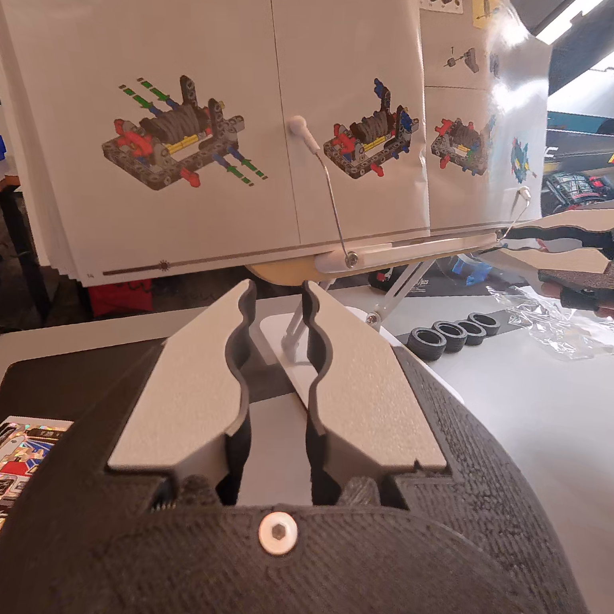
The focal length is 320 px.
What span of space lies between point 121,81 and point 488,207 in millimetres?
291

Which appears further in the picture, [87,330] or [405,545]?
[87,330]

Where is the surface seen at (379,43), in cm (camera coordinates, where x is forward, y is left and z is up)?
(21.8, -4.6, 17.1)

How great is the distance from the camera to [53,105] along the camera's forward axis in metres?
0.139

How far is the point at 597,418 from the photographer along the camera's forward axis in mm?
362

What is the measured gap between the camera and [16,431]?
0.804 feet

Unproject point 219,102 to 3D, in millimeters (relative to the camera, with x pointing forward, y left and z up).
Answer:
(175, 49, 112)

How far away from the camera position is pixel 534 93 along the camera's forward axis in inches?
14.37

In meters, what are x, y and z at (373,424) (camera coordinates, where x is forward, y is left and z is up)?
(0.073, -0.014, -0.027)

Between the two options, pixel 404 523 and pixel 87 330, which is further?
pixel 87 330

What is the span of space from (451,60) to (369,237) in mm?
159

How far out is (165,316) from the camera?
42.4 cm

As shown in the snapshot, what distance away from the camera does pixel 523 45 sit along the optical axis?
33.7 cm

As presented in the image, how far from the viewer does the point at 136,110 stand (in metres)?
0.156

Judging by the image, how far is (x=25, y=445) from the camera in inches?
9.31

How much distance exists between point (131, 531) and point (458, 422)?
0.068 meters

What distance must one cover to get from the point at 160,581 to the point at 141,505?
1.5 centimetres

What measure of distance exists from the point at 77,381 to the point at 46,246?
0.690 feet

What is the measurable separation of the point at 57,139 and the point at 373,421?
182mm

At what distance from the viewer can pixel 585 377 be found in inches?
16.72
